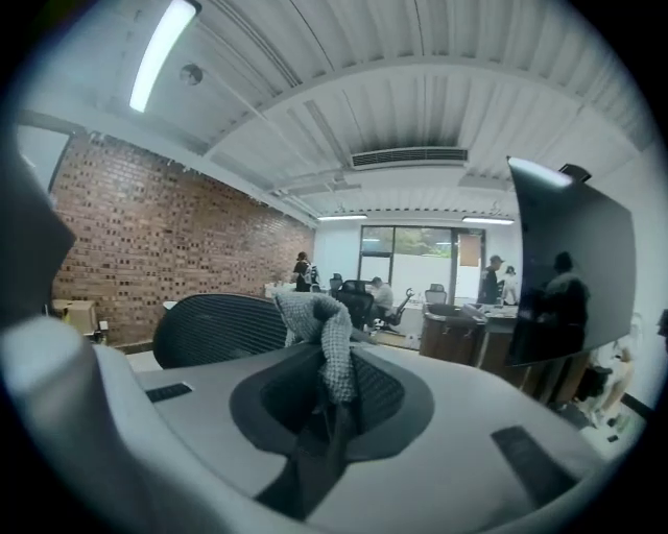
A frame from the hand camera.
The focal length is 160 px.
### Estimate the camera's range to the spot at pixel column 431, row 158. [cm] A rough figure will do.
Roughly 137 centimeters.

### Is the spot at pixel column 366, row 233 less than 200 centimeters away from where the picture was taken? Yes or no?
No.

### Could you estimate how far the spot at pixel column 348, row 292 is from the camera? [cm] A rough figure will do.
Somewhere near 198 centimeters.

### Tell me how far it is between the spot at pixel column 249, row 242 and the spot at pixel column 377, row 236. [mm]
Close to 3162 millimeters.

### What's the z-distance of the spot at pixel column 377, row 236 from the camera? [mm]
The depth is 4207 millimeters.

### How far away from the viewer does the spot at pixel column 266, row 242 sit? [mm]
Looks like 3040 millimeters.

